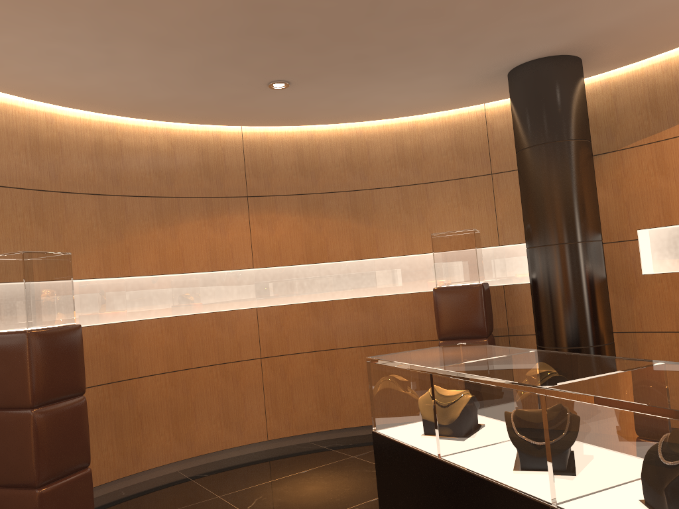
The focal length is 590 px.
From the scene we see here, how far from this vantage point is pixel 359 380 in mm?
6208

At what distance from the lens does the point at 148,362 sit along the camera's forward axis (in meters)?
5.40

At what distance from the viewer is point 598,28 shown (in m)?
4.33

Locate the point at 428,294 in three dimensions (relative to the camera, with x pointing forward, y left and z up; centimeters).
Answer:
(622, -94, -42)

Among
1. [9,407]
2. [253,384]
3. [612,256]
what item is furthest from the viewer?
[253,384]

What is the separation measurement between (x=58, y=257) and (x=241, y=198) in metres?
2.33

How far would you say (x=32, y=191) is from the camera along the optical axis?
15.6ft

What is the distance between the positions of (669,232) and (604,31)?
6.11 ft

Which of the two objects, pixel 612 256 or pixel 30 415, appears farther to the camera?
pixel 612 256

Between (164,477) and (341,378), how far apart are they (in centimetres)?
196

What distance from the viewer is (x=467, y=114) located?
20.2ft

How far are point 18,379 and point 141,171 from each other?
244cm

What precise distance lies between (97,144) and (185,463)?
10.1 ft

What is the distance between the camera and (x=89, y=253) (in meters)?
5.11

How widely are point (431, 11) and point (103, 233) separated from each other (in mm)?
3343

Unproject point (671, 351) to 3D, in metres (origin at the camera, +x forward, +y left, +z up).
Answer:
(5.12, -2.89, -0.85)

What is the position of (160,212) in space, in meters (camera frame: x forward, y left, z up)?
(5.62, 1.71, 0.40)

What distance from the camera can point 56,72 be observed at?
13.9ft

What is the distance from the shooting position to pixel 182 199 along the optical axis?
575 cm

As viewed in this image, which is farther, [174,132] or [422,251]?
[422,251]

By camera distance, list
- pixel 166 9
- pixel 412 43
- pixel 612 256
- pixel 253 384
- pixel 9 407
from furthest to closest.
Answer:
pixel 253 384 → pixel 612 256 → pixel 412 43 → pixel 9 407 → pixel 166 9

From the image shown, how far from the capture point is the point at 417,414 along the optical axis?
2.58 m

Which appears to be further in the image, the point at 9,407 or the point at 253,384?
the point at 253,384
